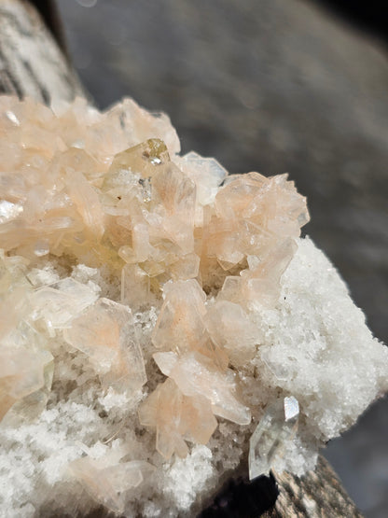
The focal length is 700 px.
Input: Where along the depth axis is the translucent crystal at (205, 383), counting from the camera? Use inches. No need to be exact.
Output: 4in
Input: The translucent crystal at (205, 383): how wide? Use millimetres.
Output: 5mm
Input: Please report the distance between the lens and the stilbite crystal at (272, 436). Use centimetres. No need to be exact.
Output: 9cm
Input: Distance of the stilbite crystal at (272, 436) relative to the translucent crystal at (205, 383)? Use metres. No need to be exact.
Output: 0.01m
